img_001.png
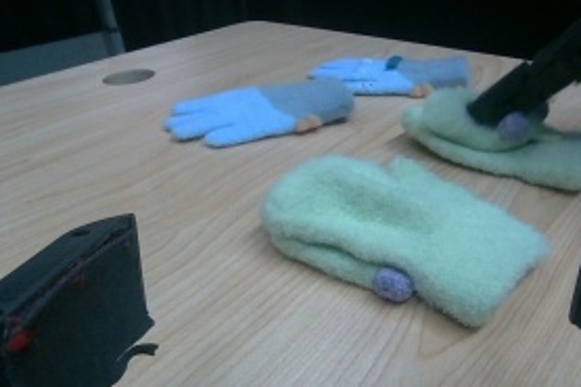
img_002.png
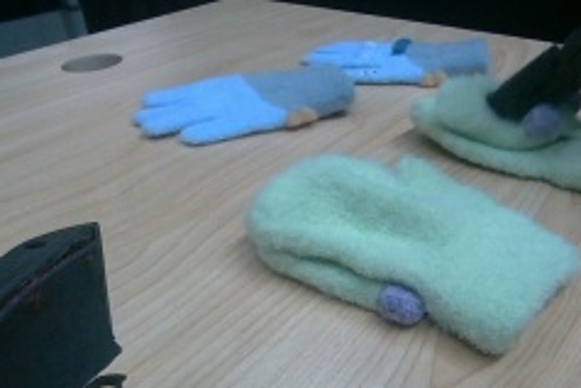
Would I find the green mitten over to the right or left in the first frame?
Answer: Right.
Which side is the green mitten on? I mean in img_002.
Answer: Right.
